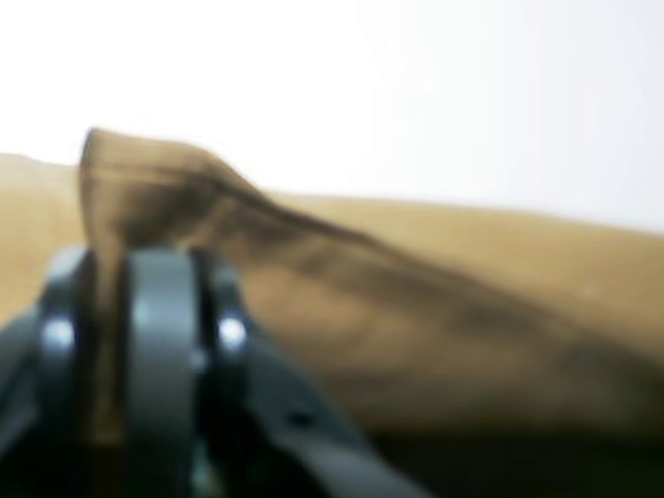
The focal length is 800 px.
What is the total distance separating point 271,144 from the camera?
0.738 feet

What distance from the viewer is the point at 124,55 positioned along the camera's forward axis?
0.215m

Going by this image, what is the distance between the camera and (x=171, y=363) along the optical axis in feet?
0.303

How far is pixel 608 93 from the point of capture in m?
0.282

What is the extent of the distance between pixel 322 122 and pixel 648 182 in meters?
0.106

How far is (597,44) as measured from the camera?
0.943 feet

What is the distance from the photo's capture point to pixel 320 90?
0.237m

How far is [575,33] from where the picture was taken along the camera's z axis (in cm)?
28.5

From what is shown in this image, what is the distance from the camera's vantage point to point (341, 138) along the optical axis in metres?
0.235

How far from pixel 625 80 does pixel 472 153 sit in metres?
0.065

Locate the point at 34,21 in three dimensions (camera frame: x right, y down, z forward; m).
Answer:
(-0.078, -0.061, 0.207)

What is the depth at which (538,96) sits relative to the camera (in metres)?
0.269

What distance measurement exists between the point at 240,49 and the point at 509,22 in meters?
0.090

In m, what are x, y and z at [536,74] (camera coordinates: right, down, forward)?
(0.058, -0.051, 0.272)

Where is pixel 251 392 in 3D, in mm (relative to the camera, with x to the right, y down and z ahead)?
(-9, 16, 90)
